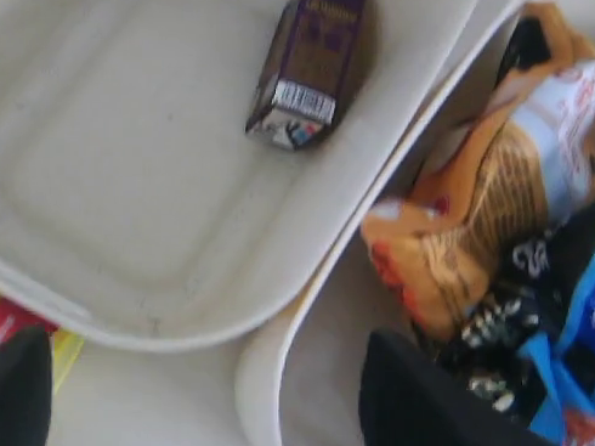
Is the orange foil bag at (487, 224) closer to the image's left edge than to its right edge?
no

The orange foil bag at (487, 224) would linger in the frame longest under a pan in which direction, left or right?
right

